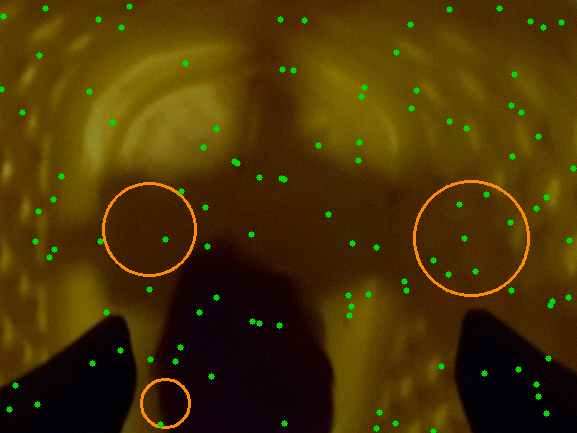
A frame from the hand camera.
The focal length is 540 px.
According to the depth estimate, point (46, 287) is 176 mm from the camera.
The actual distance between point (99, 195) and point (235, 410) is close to 89 mm.
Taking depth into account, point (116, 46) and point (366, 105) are 87 mm apart.
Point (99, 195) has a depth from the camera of 171 mm.
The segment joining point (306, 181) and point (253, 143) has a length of 21 mm.
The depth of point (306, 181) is 175 mm.
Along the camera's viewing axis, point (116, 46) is 164 mm out.
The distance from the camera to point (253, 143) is 170 mm.
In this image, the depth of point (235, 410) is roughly 183 mm.
